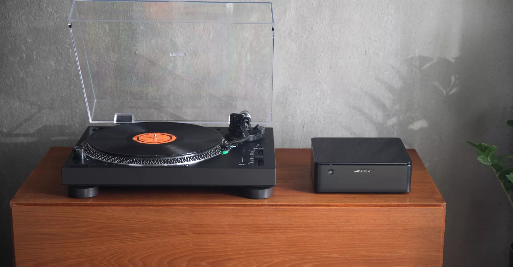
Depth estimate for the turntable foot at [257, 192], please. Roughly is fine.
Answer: I'd say 1.6 meters.
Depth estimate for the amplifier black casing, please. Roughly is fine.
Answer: I'd say 1.6 meters.
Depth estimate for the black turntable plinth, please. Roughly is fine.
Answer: I'd say 1.5 meters.
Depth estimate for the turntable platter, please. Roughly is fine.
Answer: I'd say 1.6 meters.
